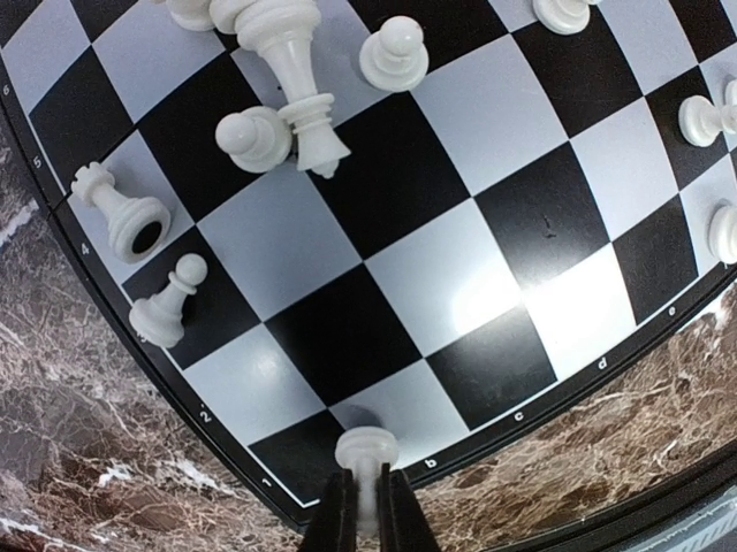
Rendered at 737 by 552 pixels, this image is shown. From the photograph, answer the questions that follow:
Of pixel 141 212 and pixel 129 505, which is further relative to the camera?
pixel 129 505

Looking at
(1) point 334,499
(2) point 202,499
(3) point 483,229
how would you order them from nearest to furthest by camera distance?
(1) point 334,499 < (3) point 483,229 < (2) point 202,499

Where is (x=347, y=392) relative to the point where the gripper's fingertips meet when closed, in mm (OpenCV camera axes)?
(-6, -21, 16)

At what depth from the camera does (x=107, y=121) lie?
0.289 ft

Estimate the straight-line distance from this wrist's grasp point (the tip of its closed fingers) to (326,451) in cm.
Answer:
2.6

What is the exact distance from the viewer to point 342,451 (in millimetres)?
103

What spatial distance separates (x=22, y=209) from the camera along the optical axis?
0.361 ft

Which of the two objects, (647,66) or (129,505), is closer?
(647,66)

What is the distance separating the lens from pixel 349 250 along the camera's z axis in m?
0.097

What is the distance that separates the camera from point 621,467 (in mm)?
142

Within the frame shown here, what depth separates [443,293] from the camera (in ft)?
0.329

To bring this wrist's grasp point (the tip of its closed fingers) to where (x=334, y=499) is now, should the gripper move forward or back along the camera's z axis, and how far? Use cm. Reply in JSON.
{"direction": "back", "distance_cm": 1.7}

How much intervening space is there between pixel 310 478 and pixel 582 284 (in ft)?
0.340

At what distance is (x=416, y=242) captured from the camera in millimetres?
97

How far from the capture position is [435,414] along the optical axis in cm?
11.0

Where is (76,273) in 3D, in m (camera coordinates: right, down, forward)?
(-0.087, -0.001, 0.101)

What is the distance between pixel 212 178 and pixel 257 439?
0.079 metres

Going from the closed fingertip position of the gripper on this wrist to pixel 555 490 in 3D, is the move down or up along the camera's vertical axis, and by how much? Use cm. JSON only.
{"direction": "down", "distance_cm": 4.1}

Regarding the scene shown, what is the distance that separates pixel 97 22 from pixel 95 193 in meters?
0.052

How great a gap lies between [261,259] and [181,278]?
2.1 centimetres

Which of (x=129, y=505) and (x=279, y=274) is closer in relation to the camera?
(x=279, y=274)

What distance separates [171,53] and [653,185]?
0.139 meters

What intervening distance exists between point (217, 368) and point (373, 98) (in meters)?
0.084

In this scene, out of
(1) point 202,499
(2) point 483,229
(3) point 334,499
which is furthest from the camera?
(1) point 202,499

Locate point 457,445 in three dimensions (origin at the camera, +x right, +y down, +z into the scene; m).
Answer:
(0.031, 0.053, 0.114)

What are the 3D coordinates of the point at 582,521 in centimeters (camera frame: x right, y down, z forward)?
(11.3, 12.3, 15.1)

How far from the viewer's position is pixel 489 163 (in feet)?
0.299
